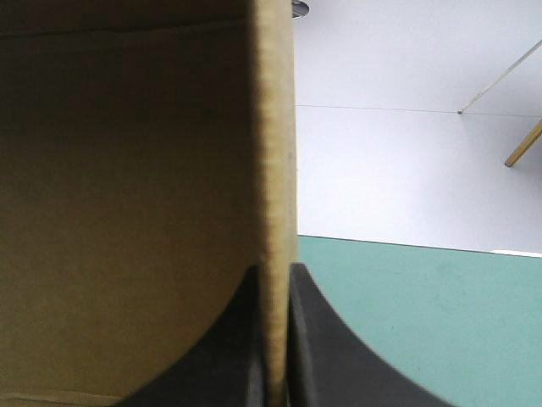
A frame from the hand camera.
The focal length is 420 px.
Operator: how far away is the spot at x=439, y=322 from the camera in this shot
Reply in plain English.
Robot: 55.4 cm, roughly.
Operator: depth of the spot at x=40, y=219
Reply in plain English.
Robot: Looks like 19.7 cm.
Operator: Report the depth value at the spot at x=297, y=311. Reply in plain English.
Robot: Roughly 9.1 cm from the viewpoint.
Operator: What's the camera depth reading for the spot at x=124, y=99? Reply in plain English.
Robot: About 18.3 cm from the camera.
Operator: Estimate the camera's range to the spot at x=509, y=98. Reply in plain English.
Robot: Maybe 212.3 cm.
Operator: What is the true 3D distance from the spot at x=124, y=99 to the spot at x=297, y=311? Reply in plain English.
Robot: The distance is about 13.2 cm.
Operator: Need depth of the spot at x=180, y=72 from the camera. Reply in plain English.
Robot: About 17.8 cm.
